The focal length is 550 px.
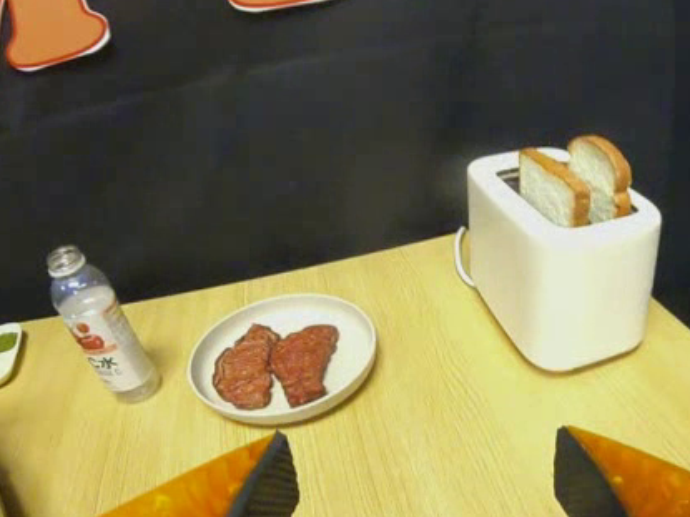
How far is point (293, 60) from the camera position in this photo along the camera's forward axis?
2.089 ft

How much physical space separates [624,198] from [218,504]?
1.281 ft

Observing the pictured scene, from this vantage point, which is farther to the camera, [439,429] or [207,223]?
[207,223]

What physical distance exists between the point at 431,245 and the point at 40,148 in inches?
22.24

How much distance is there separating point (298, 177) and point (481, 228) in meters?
0.314

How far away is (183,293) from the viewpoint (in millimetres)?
791

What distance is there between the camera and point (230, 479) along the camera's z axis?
12.0 centimetres

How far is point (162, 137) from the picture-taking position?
0.661 metres

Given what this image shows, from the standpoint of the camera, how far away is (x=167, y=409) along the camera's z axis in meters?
0.515

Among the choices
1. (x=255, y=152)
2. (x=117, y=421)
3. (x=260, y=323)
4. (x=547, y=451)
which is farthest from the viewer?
(x=255, y=152)

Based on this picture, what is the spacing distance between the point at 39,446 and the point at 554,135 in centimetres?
83.5

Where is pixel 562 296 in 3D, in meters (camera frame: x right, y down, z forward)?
(0.170, 0.037, 0.395)

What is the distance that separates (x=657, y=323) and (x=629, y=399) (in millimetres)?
117

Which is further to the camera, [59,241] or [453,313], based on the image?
[59,241]

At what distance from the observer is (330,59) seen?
0.642 m

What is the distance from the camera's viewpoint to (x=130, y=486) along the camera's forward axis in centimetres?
42.2

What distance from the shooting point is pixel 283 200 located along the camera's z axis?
741mm

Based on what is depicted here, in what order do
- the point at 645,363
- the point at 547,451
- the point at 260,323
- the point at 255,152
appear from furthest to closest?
the point at 255,152, the point at 260,323, the point at 645,363, the point at 547,451

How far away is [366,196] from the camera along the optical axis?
0.759m

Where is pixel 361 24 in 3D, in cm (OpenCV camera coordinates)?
(1.5, -33.8, 62.1)

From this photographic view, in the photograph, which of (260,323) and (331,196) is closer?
(260,323)

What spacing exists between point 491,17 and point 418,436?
0.593 metres

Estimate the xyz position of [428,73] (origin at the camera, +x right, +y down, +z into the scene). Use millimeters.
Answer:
(108, -280, 669)
